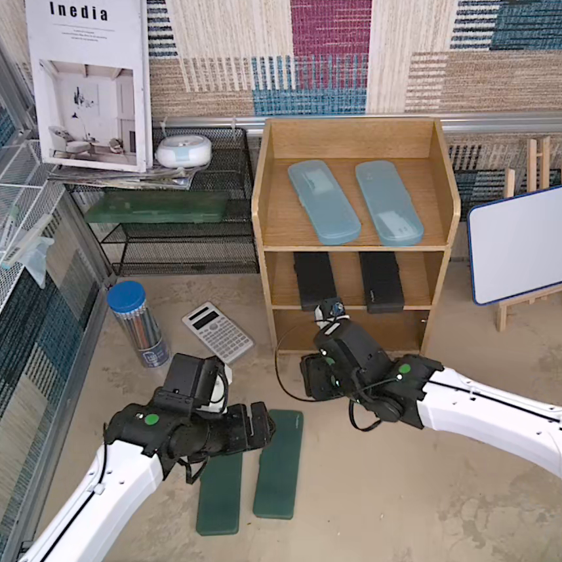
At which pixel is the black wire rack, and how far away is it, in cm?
(128, 247), 118.3 cm
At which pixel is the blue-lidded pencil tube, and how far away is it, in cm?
(127, 300), 90.9 cm
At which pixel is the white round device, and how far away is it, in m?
(178, 150), 0.885 m
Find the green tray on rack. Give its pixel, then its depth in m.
(113, 205), 1.009 m
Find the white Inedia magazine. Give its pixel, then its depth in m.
(91, 40), 0.772 m
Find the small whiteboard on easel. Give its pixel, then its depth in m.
(521, 245), 1.005 m
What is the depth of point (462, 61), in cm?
88.5
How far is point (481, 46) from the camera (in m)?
0.869
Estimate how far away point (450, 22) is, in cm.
83.4
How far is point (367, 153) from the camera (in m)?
0.960
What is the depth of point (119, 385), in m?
1.032
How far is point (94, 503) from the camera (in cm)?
47.7
